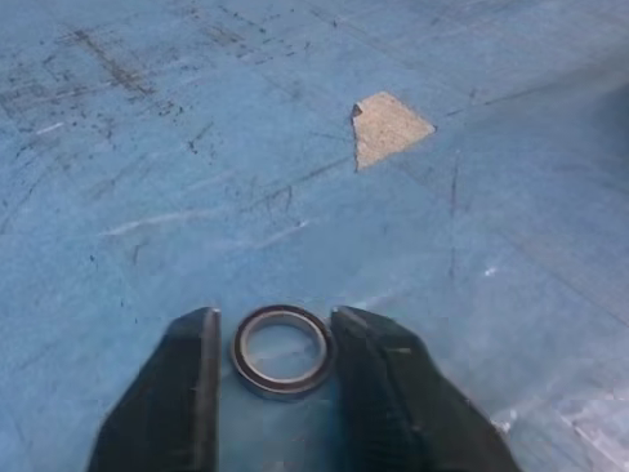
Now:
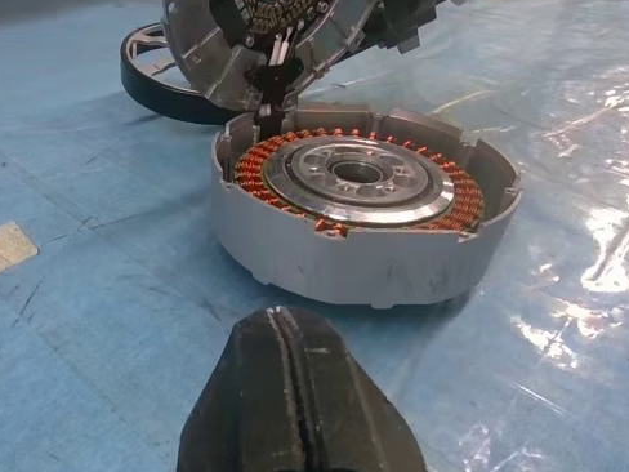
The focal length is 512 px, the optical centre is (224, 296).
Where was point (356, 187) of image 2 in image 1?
out of view
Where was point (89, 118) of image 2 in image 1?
out of view
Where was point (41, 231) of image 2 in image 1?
[424, 105]
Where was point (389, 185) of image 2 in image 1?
out of view
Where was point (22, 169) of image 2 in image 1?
[359, 30]
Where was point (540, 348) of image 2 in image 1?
out of view
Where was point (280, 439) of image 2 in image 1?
on the gripper
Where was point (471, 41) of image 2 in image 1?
out of view
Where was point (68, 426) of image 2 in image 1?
[589, 344]
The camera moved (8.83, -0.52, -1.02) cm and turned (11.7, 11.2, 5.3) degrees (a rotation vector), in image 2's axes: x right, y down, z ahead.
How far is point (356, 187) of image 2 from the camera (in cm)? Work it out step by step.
Match in image 1: out of view, so can't triangulate
Depth by eye: about 15.4 cm
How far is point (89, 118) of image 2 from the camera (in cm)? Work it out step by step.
Match in image 1: out of view, so can't triangulate
Depth by eye: about 25.7 cm
